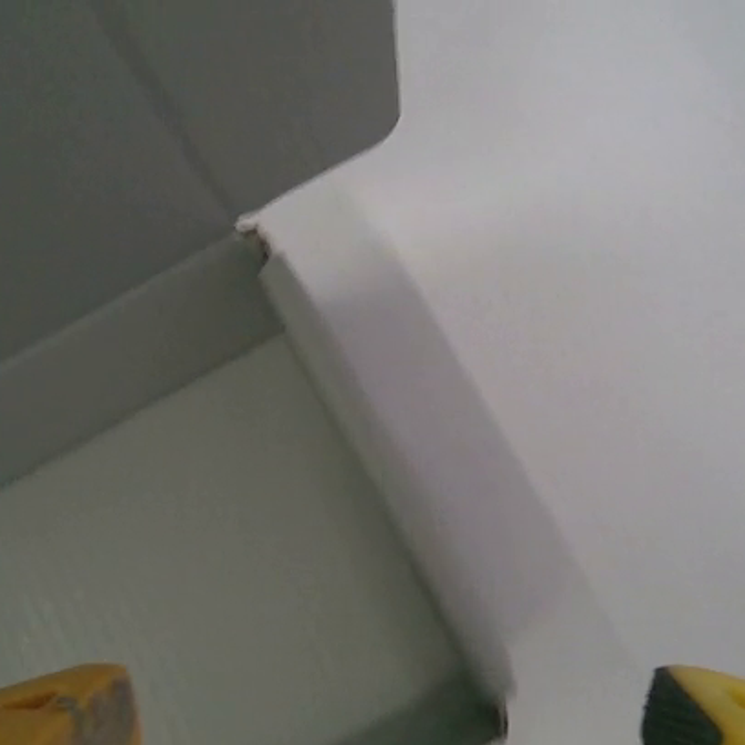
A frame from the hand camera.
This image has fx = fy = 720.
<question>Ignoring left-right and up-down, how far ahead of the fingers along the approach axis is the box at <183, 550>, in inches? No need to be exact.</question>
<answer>About 3 in.</answer>
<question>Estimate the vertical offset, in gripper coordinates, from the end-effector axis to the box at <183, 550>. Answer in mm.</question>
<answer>Down 33 mm.</answer>
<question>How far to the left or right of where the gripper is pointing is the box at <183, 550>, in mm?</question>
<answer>Left 53 mm.</answer>
